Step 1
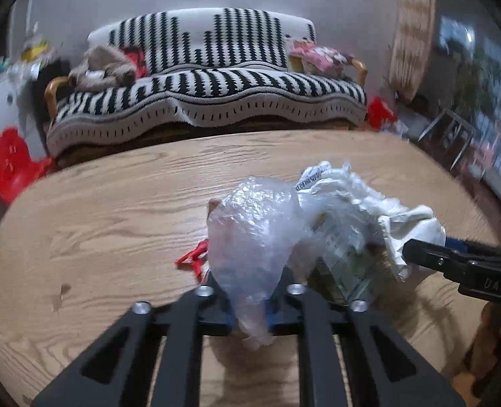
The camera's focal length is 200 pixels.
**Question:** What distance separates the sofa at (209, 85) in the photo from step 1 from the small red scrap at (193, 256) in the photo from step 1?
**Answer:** A straight line from the sofa at (209, 85) in the photo from step 1 to the small red scrap at (193, 256) in the photo from step 1 would be 0.728 metres long.

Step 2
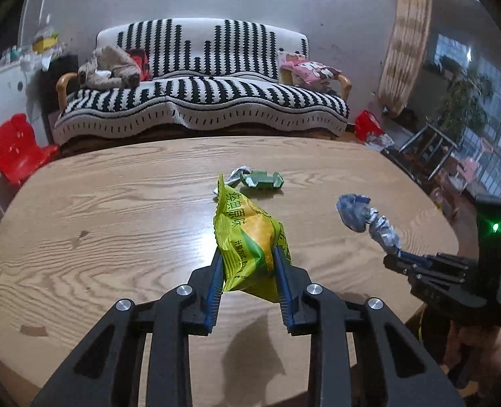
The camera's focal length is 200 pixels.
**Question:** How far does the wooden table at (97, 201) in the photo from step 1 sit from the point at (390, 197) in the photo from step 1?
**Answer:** Measured point to point, the point at (390, 197) in the photo from step 1 and the wooden table at (97, 201) in the photo from step 1 are 0.470 metres apart.

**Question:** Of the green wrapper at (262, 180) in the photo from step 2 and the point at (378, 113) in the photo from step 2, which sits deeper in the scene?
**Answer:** Between the green wrapper at (262, 180) in the photo from step 2 and the point at (378, 113) in the photo from step 2, the greater distance from the camera belongs to the point at (378, 113) in the photo from step 2.

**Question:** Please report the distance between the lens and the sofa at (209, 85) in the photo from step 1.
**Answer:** Looking through the camera, the sofa at (209, 85) in the photo from step 1 is about 0.695 metres away.

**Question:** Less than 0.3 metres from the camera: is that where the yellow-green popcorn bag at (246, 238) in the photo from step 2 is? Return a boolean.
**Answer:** true

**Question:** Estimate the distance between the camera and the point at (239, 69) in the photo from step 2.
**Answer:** The point at (239, 69) in the photo from step 2 is at a depth of 1.159 metres.

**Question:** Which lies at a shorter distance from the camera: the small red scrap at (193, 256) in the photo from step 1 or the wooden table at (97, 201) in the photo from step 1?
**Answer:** Of the small red scrap at (193, 256) in the photo from step 1 and the wooden table at (97, 201) in the photo from step 1, the camera is closer to the small red scrap.

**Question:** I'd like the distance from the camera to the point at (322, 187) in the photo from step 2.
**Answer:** The point at (322, 187) in the photo from step 2 sits 0.404 metres from the camera.

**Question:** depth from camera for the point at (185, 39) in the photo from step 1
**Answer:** The point at (185, 39) in the photo from step 1 is at a depth of 0.876 metres.

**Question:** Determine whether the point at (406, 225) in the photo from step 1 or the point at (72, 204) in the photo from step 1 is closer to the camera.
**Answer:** From the camera's viewpoint, the closer of the point at (406, 225) in the photo from step 1 and the point at (72, 204) in the photo from step 1 is the point at (406, 225) in the photo from step 1.

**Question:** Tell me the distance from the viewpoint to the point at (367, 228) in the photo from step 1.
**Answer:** Seen from the camera, the point at (367, 228) in the photo from step 1 lies at a depth of 0.150 metres.

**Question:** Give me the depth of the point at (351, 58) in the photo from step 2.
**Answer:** The camera's distance to the point at (351, 58) in the photo from step 2 comes out to 1.473 metres.

